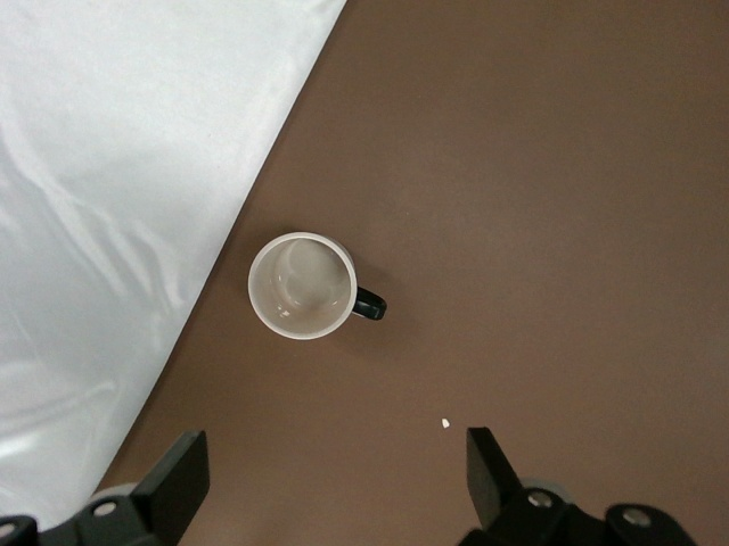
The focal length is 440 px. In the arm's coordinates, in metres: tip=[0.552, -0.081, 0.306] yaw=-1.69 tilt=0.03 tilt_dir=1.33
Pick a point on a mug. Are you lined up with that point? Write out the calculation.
Mug: at (304, 292)
Where the gripper would land: (360, 309)
Gap right in the picture ≈ -0.062 m
Gap up in the picture ≈ 0.006 m
Picture right, in the arm's axes = (cos(yaw), sin(yaw)) = (cos(-1.69), sin(-1.69)) = (-0.119, -0.993)
Picture up, in the arm's axes = (-sin(yaw), cos(yaw)) = (0.993, -0.119)
Move = gap right × picture right + gap up × picture up = -0.062 × (-0.119, -0.993) + 0.006 × (0.993, -0.119) = (0.013, 0.061) m
New position = tip + move = (0.552, -0.081) + (0.013, 0.061) = (0.565, -0.020) m
Length of the move = √(0.013² + 0.061²) = 0.062 m
Lined up (within 0.02 m)? 0.062 ≥ 0.02, so no
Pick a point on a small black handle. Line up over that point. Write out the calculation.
Small black handle: at (370, 306)
Where the gripper would land: (360, 309)
Gap right in the picture ≈ 0.009 m
Gap up in the picture ≈ 0.002 m
Picture right, in the arm's axes = (cos(yaw), sin(yaw)) = (cos(-1.69), sin(-1.69)) = (-0.119, -0.993)
Picture up, in the arm's axes = (-sin(yaw), cos(yaw)) = (0.993, -0.119)
Move = gap right × picture right + gap up × picture up = 0.009 × (-0.119, -0.993) + 0.002 × (0.993, -0.119) = (0.001, -0.009) m
New position = tip + move = (0.552, -0.081) + (0.001, -0.009) = (0.553, -0.090) m
Length of the move = √(0.001² + (-0.009)²) = 0.009 m
Lined up to begin with (within 0.02 m)? 0.009 < 0.02, so yes
